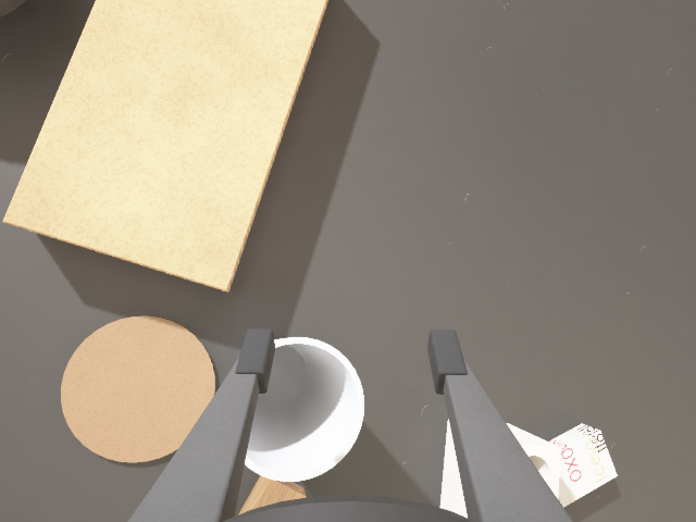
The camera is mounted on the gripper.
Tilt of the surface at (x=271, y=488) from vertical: 90°
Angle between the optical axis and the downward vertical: 14°
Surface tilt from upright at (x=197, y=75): 90°
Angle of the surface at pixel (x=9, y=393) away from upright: 90°
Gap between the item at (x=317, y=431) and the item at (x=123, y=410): 0.7 in
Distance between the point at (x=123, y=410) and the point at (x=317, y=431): 5.1 in
